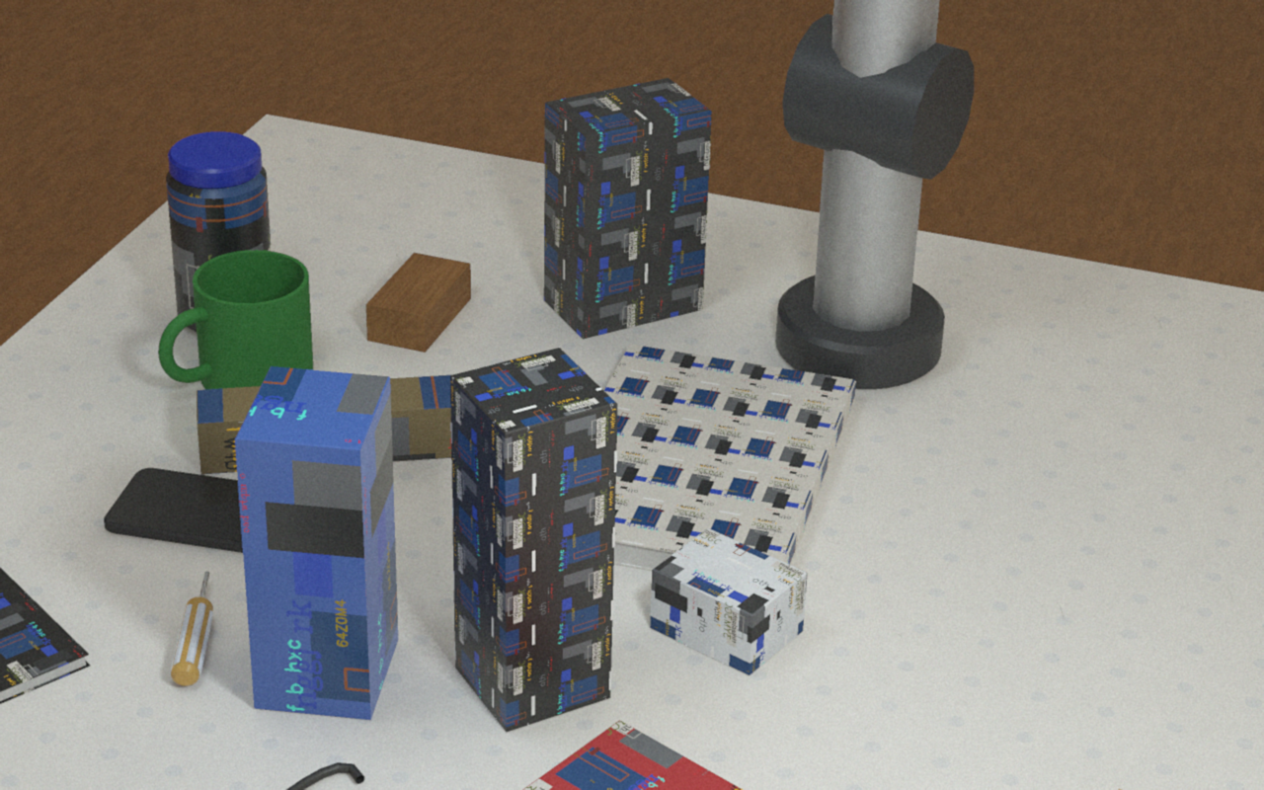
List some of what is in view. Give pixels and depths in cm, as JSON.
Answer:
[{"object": "book", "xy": [719, 451], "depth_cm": 162.0}, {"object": "screwdriver", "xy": [193, 638], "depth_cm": 143.6}]

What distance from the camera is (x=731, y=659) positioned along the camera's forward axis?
144.9 centimetres

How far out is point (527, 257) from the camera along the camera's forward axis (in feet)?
6.172

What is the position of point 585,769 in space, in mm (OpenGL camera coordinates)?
(-26, -205, -1347)

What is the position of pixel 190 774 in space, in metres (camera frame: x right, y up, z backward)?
(-0.244, -0.209, -1.359)

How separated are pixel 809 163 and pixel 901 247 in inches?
71.64

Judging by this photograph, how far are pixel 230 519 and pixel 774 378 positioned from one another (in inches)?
15.39

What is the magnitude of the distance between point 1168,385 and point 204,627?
70.8 centimetres

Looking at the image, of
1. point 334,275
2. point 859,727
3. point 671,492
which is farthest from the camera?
point 334,275

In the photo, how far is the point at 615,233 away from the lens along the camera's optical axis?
5.722 ft

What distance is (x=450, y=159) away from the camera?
79.61 inches

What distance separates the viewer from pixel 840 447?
1.661 m

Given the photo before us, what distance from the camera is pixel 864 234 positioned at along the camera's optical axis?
168.7cm

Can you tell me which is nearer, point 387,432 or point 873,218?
point 387,432

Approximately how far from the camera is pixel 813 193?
3424 millimetres

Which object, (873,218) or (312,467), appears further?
(873,218)

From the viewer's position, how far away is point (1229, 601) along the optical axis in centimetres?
152.1

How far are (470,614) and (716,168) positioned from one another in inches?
84.21
